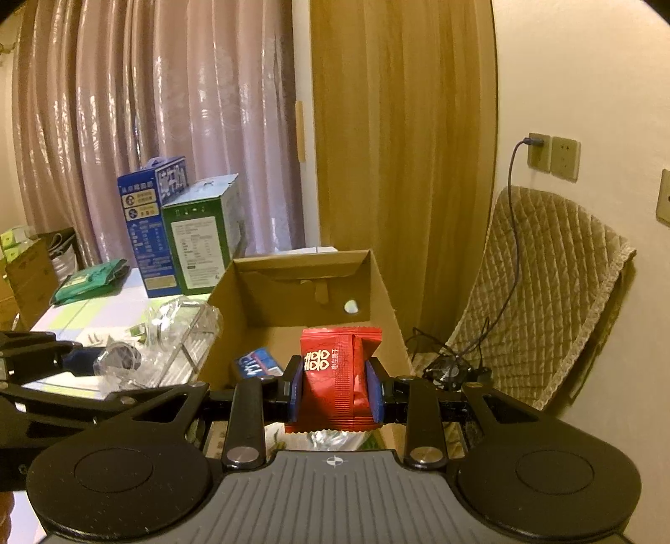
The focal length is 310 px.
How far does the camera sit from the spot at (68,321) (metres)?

0.538

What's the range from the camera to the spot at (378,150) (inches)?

27.7

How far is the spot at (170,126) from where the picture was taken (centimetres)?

124.8

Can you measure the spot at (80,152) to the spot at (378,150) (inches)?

63.2

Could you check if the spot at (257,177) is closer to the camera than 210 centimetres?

yes

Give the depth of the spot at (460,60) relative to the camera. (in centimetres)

60.2

